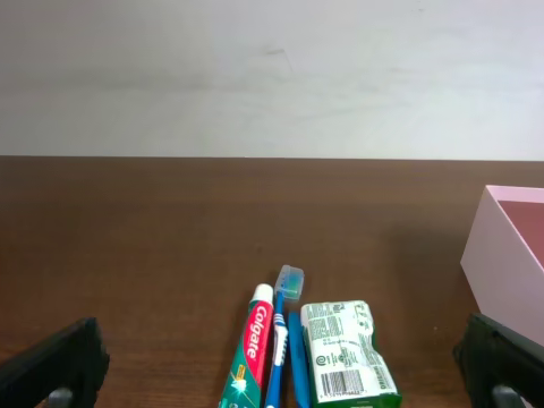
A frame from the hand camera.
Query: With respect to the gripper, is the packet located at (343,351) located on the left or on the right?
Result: right
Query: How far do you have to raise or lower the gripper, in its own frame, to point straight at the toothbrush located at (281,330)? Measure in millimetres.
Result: down by 148 millimetres
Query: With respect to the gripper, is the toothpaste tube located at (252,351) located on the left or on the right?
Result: left
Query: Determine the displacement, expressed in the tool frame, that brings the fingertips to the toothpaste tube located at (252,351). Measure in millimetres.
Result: left by 24 millimetres, down by 142 millimetres, forward by 123 millimetres
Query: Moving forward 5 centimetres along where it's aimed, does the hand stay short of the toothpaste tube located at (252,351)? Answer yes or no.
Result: yes
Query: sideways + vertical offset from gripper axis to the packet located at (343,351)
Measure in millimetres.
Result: right by 41 millimetres, down by 130 millimetres
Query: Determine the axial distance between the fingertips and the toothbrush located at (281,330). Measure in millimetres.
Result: 150 millimetres
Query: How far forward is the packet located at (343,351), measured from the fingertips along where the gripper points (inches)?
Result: 4.4 inches
